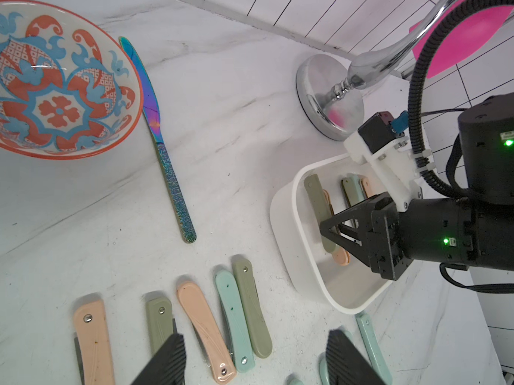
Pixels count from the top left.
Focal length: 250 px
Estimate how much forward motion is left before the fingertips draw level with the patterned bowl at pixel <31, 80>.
17.3 cm

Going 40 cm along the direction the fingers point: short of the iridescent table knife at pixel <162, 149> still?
No

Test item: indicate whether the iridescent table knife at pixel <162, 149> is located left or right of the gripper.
Left

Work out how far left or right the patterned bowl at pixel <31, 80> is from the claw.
18.4 cm to the left

